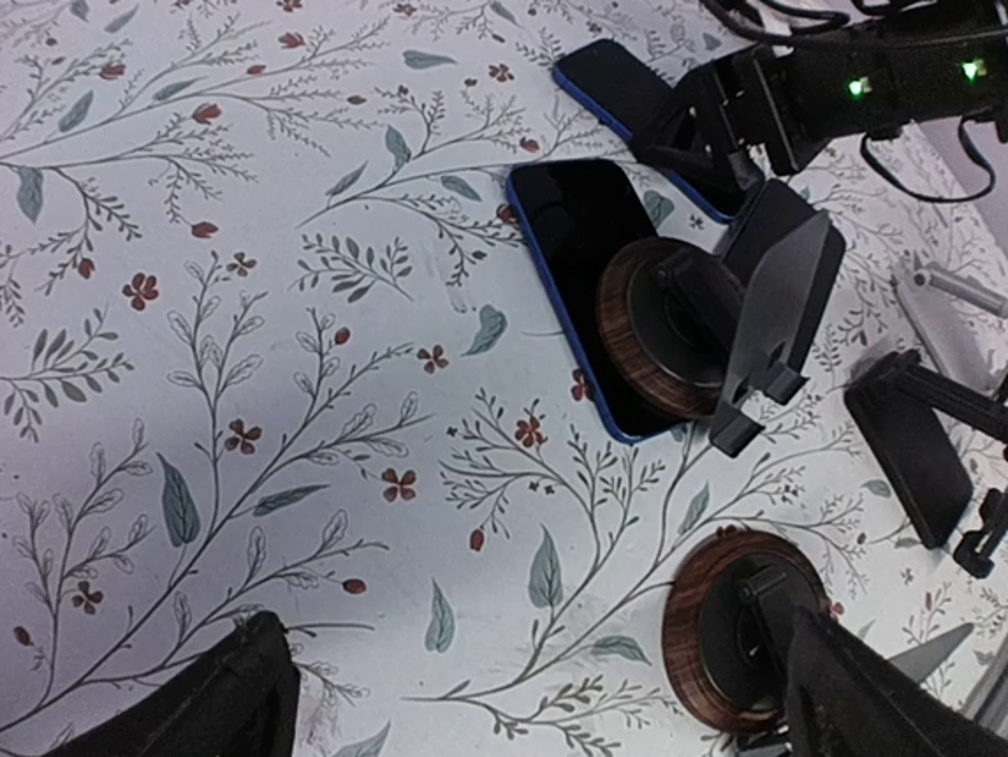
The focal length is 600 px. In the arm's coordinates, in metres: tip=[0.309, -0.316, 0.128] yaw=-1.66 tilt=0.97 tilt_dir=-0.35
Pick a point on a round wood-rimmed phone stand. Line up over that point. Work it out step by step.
Round wood-rimmed phone stand: pixel (716, 664)
Going straight down, the gripper lands at: (425, 640)
Gap right in the image ≈ 0.117 m
Gap up in the image ≈ -0.014 m
Image right, in the arm's axes = (cos(yaw), sin(yaw)) = (cos(-1.66), sin(-1.66)) = (-0.089, -0.996)
Image up, in the arm's axes = (-sin(yaw), cos(yaw)) = (0.996, -0.089)
Move = gap right × image right + gap up × image up = 0.117 × (-0.089, -0.996) + (-0.014) × (0.996, -0.089) = (-0.024, -0.115) m
New position = tip + move = (0.309, -0.316) + (-0.024, -0.115) = (0.285, -0.431) m
Distance to move = √((-0.024)² + (-0.115)²) = 0.117 m
Lined up already (within 0.02 m)? 0.117 ≥ 0.02, so no
